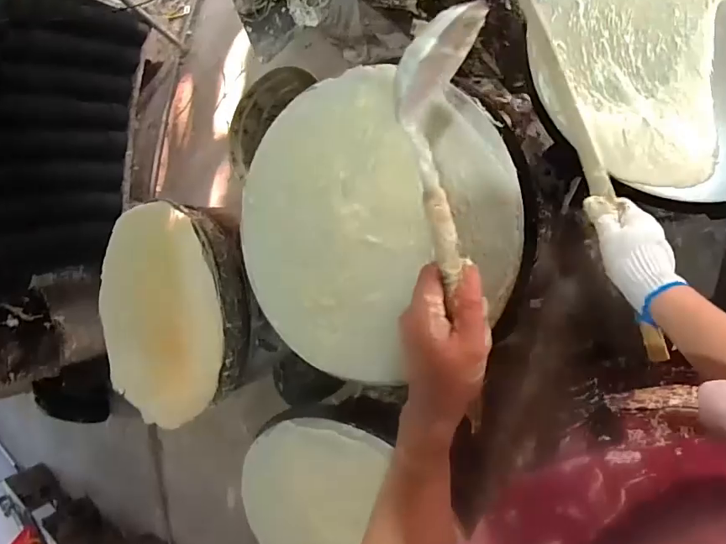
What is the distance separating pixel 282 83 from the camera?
1.157 meters

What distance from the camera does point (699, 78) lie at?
43.4cm

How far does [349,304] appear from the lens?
0.633 m

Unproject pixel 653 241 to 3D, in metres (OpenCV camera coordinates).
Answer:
(0.276, -0.029, 0.440)

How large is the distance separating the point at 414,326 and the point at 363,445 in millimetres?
349

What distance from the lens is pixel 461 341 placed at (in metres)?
0.354

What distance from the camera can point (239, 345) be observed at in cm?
85.0

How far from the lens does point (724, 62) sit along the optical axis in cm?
42.4

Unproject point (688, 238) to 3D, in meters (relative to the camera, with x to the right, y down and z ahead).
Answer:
(0.810, -0.085, 1.112)

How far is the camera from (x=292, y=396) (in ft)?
3.026

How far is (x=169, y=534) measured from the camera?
2.293 metres

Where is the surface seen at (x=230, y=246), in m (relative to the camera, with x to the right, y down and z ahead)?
(-0.232, -0.040, 0.874)

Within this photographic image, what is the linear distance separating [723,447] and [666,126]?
36.3cm

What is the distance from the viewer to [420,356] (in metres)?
0.362
